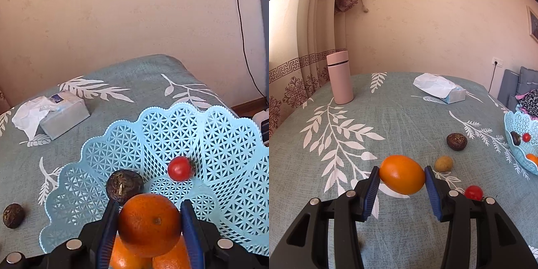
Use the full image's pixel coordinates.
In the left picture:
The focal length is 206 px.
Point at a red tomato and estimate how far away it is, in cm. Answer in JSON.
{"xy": [179, 168], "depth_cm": 20.4}
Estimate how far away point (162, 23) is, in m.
0.95
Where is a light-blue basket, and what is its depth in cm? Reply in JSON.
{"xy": [237, 189], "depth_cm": 17.4}
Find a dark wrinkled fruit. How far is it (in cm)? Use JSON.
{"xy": [123, 185], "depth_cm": 20.4}
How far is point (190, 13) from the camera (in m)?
0.94
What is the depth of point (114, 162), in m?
0.24
